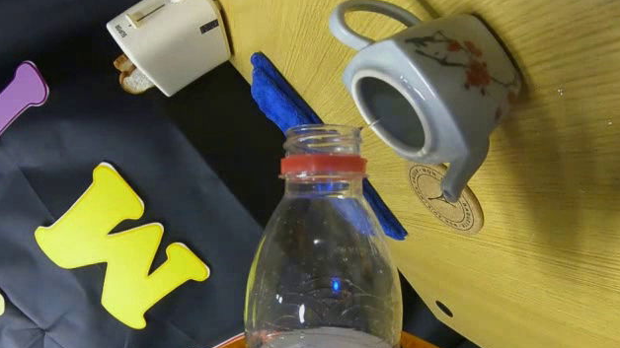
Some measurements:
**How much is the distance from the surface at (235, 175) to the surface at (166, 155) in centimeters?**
14.3cm

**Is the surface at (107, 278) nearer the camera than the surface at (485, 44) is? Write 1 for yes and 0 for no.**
0

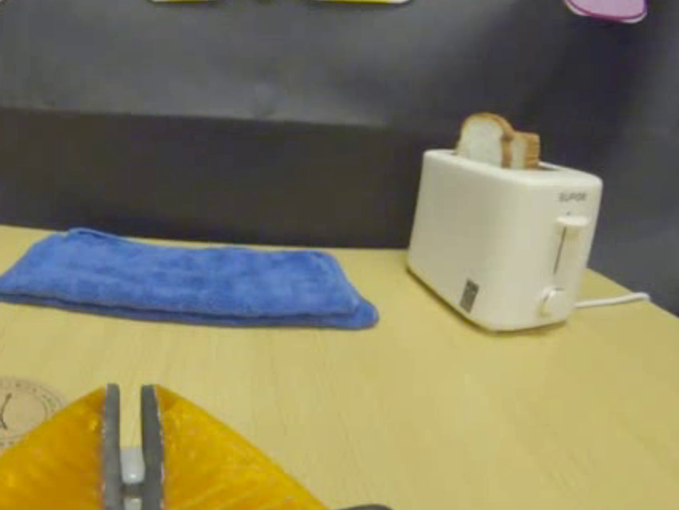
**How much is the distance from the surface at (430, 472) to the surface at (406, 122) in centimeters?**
48.0cm

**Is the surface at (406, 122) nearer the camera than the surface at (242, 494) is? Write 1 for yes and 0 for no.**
0

